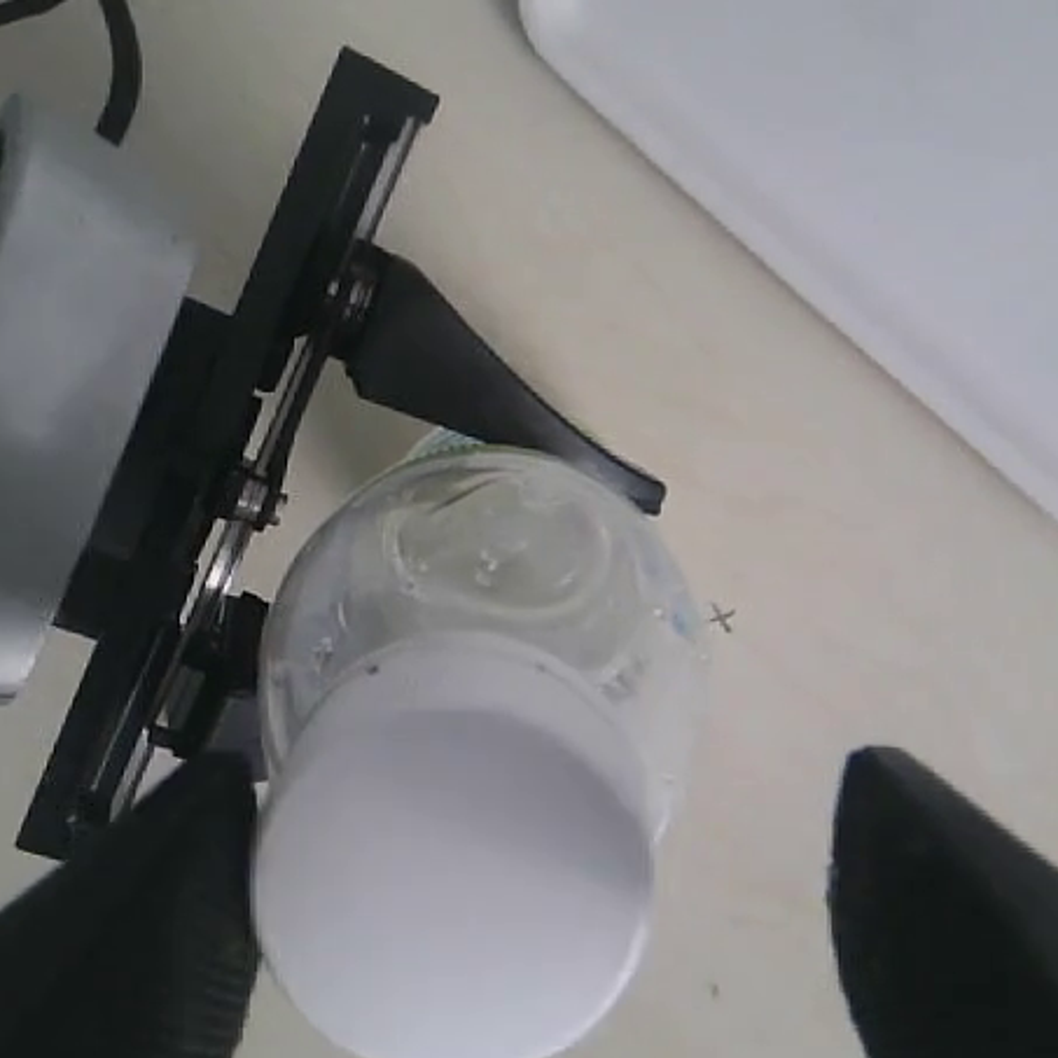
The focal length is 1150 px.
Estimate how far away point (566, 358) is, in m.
0.344
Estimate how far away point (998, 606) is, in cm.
32.4
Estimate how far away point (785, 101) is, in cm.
33.7
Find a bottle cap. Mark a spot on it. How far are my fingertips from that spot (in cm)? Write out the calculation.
Where the fingertips would meet: at (553, 837), depth ~ 12.0 cm
Bottle cap: at (451, 898), depth ~ 11.1 cm
Ahead = object depth - fingertip depth = 11.1 - 12.0 = -0.9 cm
Right of the fingertips ~ -1.0 cm
Down from the fingertips ~ 0.3 cm
Total distance = sqrt(ahead**2 + right**2 + down**2) = sqrt((-0.9)**2 + (-1.0)**2 + 0.3**2) = 1.4 cm
